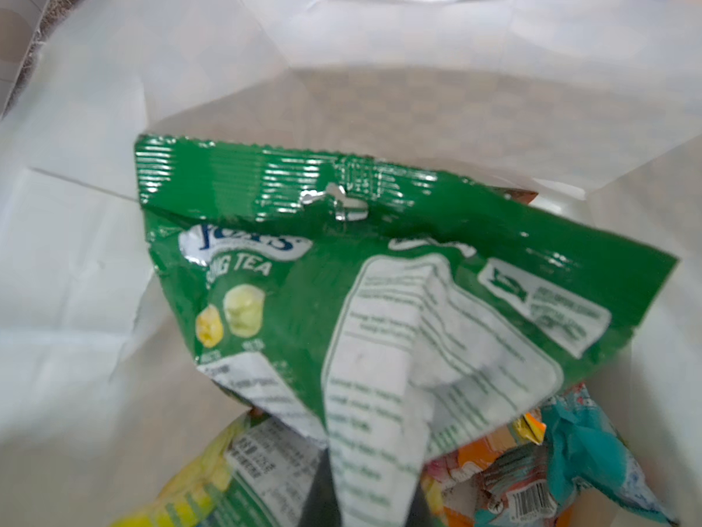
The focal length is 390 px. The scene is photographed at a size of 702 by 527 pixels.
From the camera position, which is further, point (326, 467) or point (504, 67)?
point (504, 67)

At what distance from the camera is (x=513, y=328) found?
82mm

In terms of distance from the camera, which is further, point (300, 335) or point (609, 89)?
point (609, 89)

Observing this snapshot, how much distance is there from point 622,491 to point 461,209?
19.8 centimetres

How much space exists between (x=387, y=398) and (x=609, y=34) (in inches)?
4.09

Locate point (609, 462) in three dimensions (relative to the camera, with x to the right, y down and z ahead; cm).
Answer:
(13.3, 9.5, 20.1)

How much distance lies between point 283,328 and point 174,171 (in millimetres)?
54

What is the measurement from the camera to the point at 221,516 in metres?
0.100

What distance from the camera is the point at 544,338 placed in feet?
0.268

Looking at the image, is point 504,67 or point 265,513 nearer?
point 265,513

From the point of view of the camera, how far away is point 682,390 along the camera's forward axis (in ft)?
0.622

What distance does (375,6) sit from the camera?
102 mm

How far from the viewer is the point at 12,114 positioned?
0.084m

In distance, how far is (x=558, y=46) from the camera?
107mm

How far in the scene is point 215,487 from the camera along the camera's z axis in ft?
0.346

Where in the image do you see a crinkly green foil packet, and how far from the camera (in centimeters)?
(353, 259), 9.0 centimeters

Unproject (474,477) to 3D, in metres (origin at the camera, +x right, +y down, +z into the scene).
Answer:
(0.082, 0.130, 0.261)

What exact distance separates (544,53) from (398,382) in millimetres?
101
